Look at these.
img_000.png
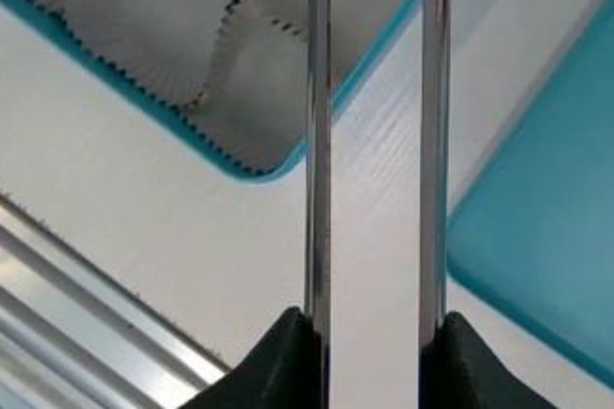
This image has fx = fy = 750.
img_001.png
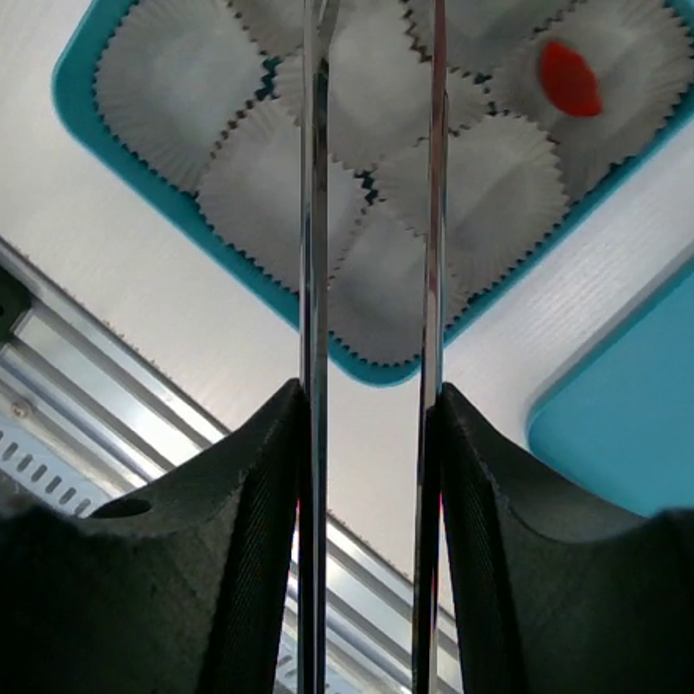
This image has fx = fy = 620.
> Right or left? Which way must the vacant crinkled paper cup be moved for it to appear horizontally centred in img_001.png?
right
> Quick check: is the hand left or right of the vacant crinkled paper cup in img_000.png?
right
